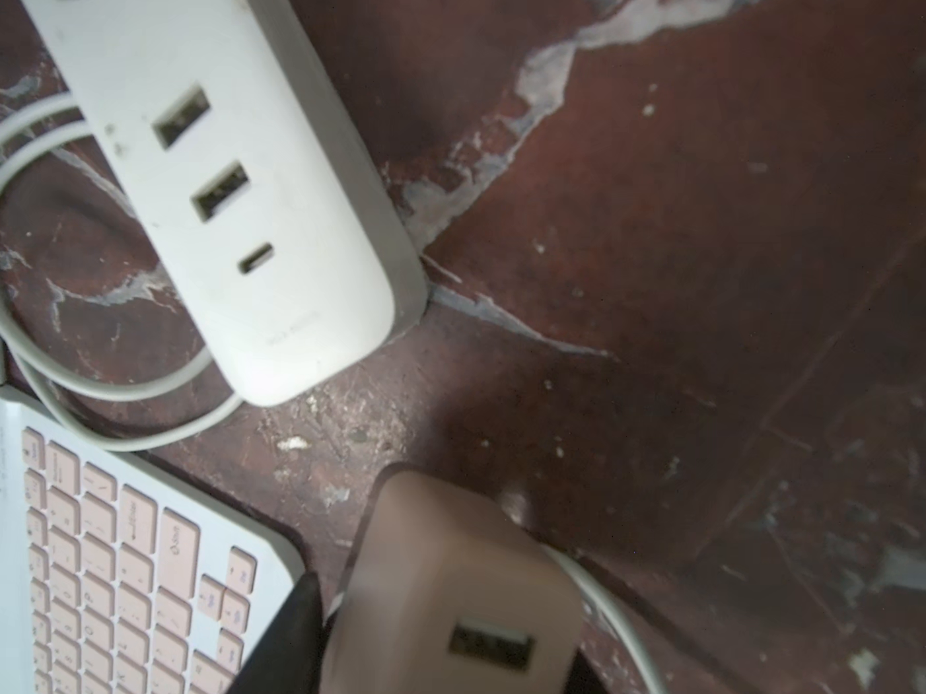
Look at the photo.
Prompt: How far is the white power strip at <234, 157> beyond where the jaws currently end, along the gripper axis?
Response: Roughly 0.022 metres.

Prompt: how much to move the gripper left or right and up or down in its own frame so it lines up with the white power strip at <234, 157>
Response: Left by 0.032 metres; up by 0.080 metres.

